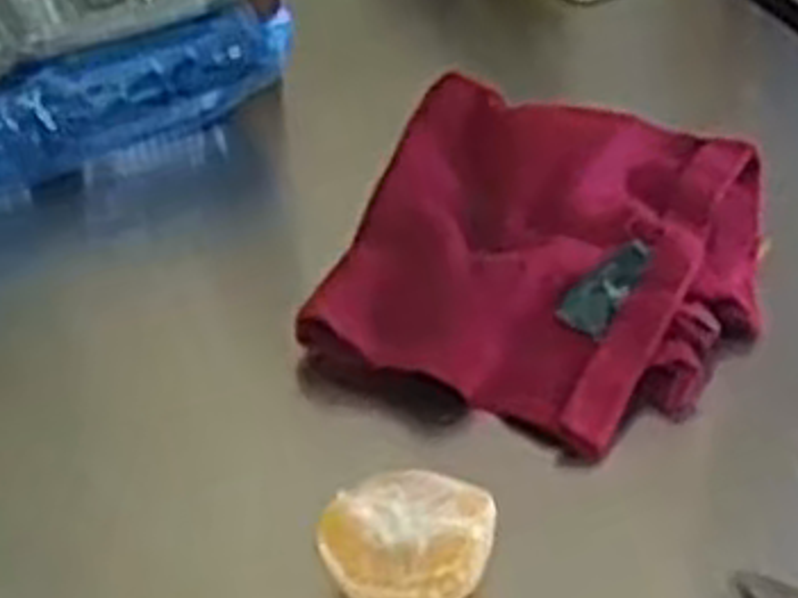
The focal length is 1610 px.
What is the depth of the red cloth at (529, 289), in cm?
58.9
